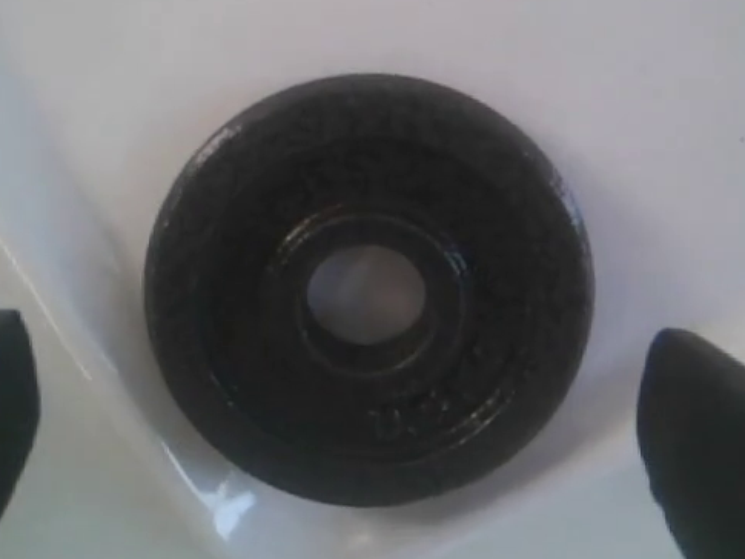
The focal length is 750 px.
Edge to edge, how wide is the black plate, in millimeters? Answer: 93 mm
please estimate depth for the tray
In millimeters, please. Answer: 174 mm
